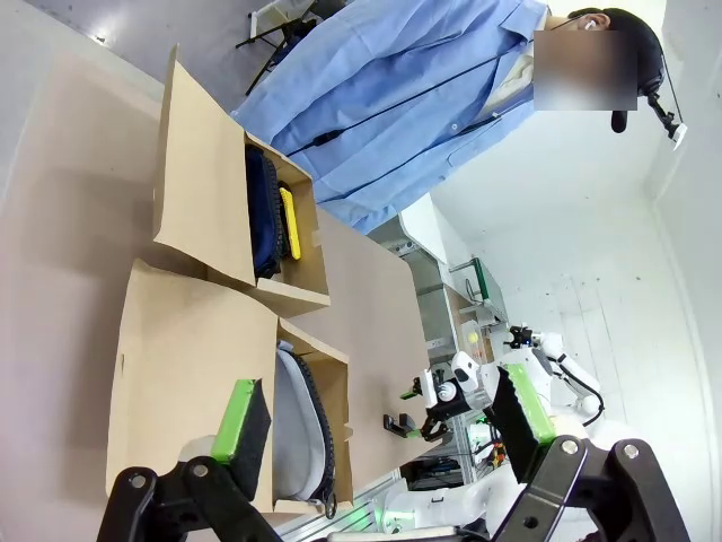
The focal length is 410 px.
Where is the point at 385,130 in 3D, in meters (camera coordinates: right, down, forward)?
(0.048, -0.287, 0.768)

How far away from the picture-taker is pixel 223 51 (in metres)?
2.091

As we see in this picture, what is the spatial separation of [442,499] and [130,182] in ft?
3.302

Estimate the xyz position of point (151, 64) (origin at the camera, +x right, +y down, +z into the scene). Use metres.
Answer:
(-0.967, -0.980, 1.545)

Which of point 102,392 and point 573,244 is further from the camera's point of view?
point 573,244

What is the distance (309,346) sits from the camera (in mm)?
569

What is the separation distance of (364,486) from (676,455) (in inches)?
116.14

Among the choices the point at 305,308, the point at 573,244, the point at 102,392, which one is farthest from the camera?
the point at 573,244

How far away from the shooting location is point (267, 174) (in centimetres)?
57.0

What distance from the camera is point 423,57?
0.661 m

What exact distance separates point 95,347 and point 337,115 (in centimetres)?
59.6

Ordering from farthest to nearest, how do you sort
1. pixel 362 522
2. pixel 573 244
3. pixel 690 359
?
pixel 573 244
pixel 690 359
pixel 362 522

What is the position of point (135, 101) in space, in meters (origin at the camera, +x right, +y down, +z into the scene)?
(-0.315, -0.246, 0.477)

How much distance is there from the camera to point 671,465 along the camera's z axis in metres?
2.212

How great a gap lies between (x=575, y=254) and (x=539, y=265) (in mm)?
333

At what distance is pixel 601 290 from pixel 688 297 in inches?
30.69

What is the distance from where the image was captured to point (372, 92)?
0.717 metres

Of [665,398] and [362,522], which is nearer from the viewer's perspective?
[362,522]

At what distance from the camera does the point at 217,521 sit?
0.247 feet

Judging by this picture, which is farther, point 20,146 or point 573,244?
point 573,244

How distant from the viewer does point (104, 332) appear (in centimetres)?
36.7

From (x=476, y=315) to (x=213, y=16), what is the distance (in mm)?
2471

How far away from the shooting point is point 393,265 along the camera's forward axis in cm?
119.7
